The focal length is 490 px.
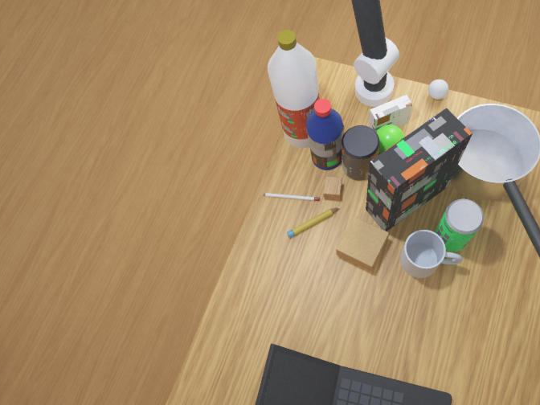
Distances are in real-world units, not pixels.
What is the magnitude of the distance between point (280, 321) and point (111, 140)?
1305 mm

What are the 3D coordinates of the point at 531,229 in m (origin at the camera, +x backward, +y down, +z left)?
(-0.828, 0.047, -0.454)

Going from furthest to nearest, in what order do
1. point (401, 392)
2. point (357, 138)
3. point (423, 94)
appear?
point (423, 94) > point (357, 138) > point (401, 392)

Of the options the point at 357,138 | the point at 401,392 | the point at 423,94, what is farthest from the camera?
the point at 423,94

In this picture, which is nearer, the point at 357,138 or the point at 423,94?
the point at 357,138

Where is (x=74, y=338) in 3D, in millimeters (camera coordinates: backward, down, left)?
(-1707, 464, 664)

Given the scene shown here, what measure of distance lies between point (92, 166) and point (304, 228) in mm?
1228

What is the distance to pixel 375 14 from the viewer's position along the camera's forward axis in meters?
0.877

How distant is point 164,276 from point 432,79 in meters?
1.243

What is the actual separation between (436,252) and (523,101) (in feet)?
3.743

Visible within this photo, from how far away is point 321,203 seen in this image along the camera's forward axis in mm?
1024

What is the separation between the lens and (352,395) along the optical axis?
0.869m

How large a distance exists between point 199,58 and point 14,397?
141.6 cm

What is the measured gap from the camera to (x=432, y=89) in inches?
41.06

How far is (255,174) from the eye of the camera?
182.8 cm

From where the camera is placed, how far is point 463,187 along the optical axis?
0.960 meters

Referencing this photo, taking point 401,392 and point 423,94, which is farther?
point 423,94

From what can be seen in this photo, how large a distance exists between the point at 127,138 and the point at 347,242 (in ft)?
4.234

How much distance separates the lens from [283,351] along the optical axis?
2.585 feet

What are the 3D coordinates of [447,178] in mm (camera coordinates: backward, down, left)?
(-935, -46, -346)

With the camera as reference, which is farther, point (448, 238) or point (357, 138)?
point (357, 138)

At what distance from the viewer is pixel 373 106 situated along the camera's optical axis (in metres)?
1.083

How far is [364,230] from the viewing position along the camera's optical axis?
949 millimetres
